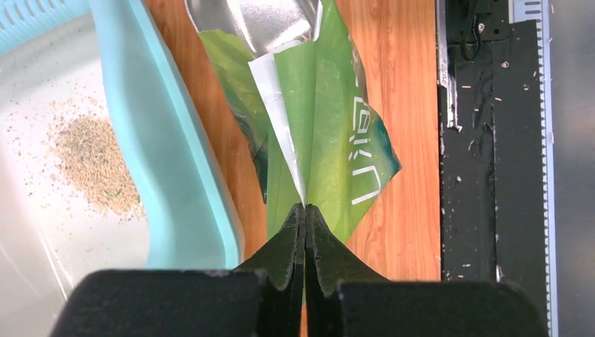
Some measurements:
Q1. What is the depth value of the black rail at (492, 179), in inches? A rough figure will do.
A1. Somewhere near 15 in.

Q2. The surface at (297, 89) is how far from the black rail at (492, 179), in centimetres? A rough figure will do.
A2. ~34 cm

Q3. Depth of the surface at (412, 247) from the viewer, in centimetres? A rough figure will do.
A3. Estimated at 39 cm.

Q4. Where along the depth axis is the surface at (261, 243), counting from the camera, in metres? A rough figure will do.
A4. The surface at (261, 243) sits about 0.42 m away.

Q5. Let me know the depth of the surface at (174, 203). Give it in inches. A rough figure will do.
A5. Roughly 11 in.

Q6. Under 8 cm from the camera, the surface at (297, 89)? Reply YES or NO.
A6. NO

